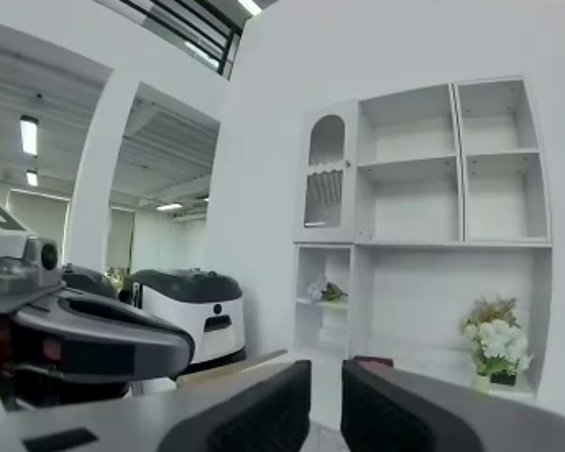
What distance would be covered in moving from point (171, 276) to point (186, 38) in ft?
7.722

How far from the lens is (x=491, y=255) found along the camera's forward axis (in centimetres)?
77.7

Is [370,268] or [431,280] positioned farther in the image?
[370,268]

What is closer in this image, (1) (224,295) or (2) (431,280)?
(2) (431,280)

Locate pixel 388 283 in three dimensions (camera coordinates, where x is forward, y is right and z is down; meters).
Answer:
(1.051, 0.484, 0.265)

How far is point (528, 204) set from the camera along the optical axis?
2.243 feet

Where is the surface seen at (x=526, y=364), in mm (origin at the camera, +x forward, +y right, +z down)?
(380, 594, 342)

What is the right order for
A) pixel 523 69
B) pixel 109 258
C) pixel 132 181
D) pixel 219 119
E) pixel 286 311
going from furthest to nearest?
pixel 109 258
pixel 132 181
pixel 219 119
pixel 286 311
pixel 523 69

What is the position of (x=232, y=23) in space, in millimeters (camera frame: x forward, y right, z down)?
(2455, -643, -2291)

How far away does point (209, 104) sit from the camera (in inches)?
85.83

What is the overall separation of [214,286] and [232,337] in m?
0.309

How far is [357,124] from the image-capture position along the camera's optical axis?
1.006 meters

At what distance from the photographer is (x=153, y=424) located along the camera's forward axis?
0.160ft

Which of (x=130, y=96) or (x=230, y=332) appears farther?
(x=130, y=96)

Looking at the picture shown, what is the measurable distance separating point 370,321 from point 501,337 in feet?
2.177

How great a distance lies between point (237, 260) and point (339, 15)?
1.944 meters

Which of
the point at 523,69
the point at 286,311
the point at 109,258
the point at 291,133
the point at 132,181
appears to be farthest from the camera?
the point at 109,258

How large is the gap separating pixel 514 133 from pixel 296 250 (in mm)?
1117

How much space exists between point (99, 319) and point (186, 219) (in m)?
5.877

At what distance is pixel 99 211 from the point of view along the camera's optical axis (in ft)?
4.868

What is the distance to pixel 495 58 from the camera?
806 mm

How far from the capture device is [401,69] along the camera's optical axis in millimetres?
1127

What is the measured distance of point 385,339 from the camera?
39.60 inches
